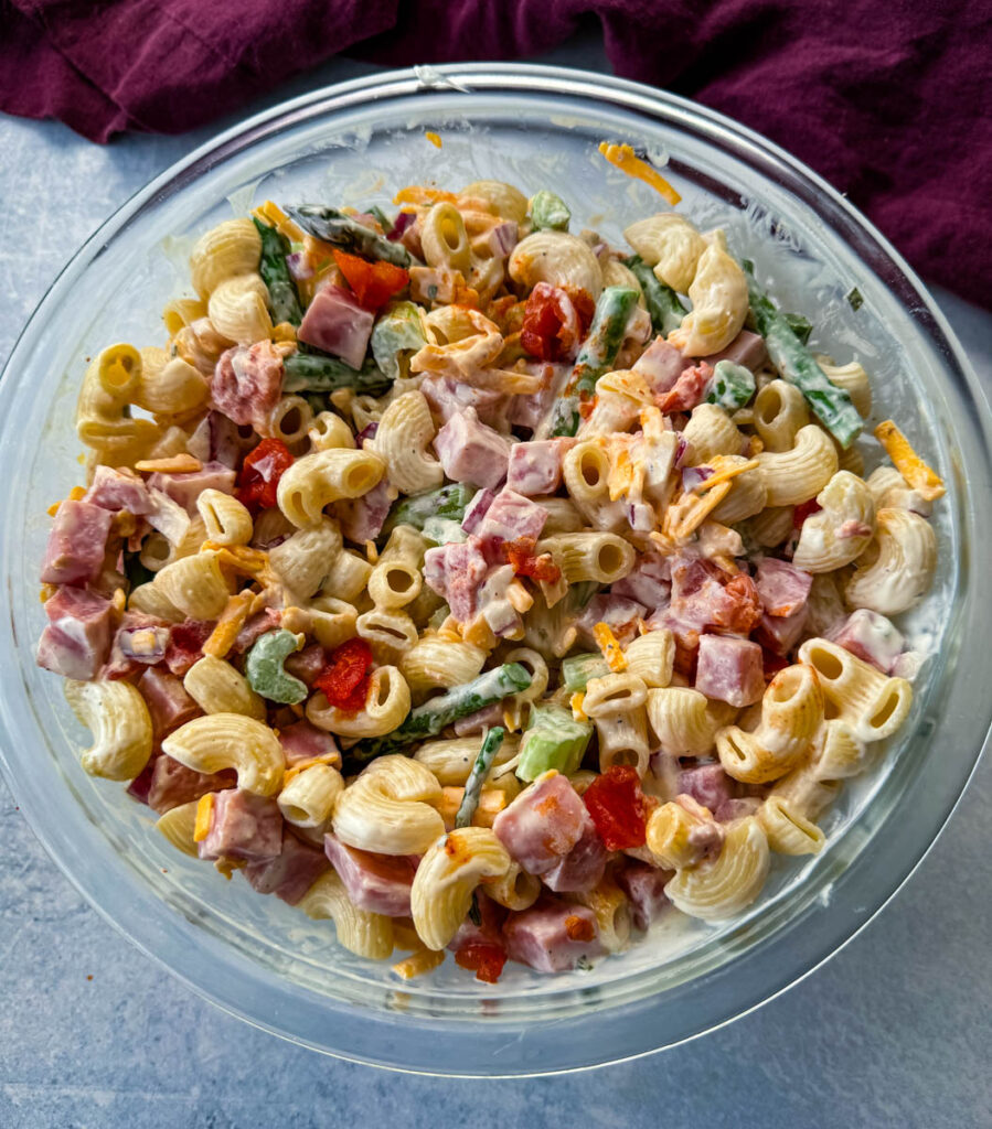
What's the real length of the red tomato chunk at 618,807, longest dimension (centimetres)? It measures roughly 1.9cm.
Find the true width of the pink ham piece at 542,825. [centimetres] Somewhere near 1.7cm.
how wide would u say the shredded cheddar cheese at 639,170 is
[centimetres] 0.5cm or so.
What's the span of the shredded cheddar cheese at 639,170 along its longest direction (centimetres)? Estimated 2.7cm.
Please estimate the real-world length of the green asparagus piece at 802,366, taking its longest visible dimension. [centimetres] It comes to about 5.2cm.
Say the depth of the green asparagus piece at 802,366. [centimetres] Somewhere near 40.0cm.
